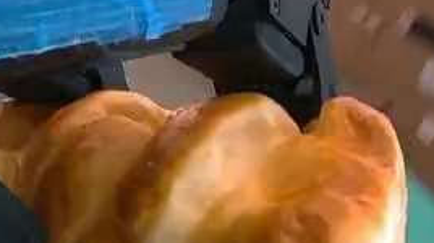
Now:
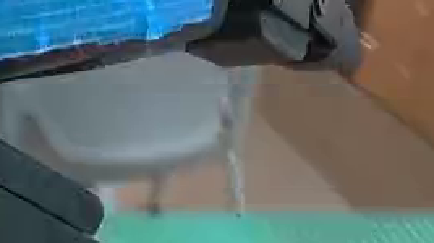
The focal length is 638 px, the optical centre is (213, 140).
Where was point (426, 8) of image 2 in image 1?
out of view
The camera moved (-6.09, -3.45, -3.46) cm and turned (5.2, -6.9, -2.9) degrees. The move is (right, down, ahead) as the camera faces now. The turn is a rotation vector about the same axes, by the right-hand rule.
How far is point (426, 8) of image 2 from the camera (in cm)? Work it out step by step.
Same point in image 1: out of view, so can't triangulate
Estimated depth ~ 235.6 cm
